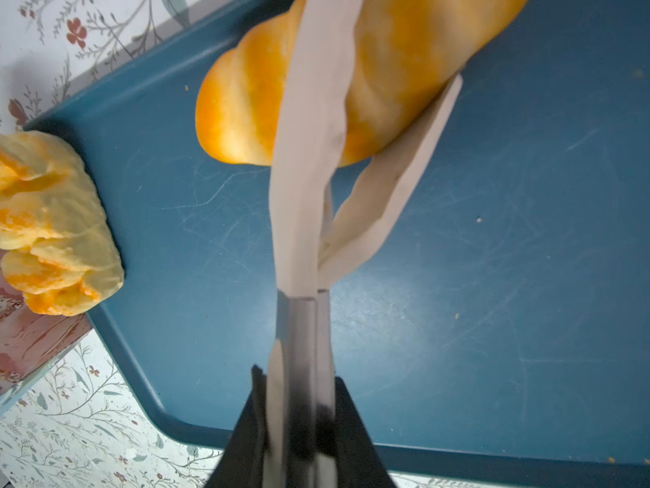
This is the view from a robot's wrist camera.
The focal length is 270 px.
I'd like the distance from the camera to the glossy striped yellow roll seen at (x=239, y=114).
It's roughly 9.8 cm from the lens.
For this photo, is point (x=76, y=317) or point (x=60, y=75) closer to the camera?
Point (x=60, y=75).
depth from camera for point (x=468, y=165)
I'd say 12.3 cm.
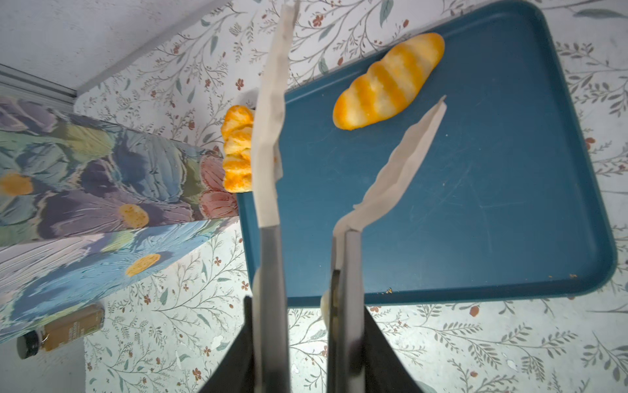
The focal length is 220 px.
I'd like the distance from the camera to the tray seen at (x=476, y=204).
It's roughly 22.6 cm from the lens.
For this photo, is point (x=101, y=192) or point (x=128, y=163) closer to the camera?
Point (x=101, y=192).
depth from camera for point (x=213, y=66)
I'd say 37.6 cm.
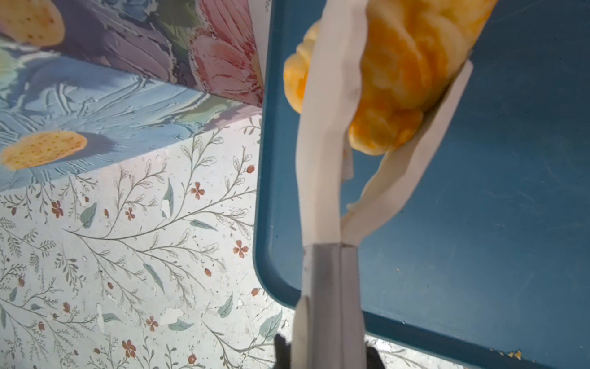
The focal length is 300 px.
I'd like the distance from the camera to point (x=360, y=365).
It's roughly 6.7 cm from the lens.
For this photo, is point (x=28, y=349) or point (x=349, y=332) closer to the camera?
Point (x=349, y=332).
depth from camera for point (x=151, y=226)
I'd say 30.5 cm.
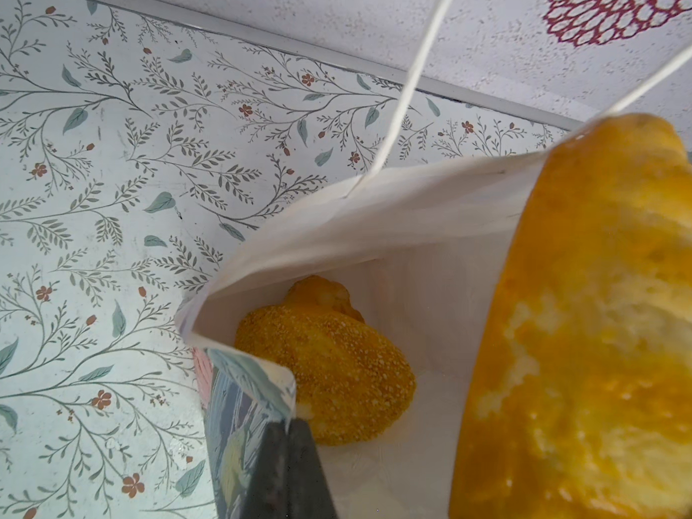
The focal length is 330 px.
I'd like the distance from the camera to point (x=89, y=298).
It's roughly 28.1 cm from the lens.
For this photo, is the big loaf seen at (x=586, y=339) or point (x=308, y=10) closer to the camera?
The big loaf seen at (x=586, y=339).
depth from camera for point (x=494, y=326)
I'd say 11.8 cm.
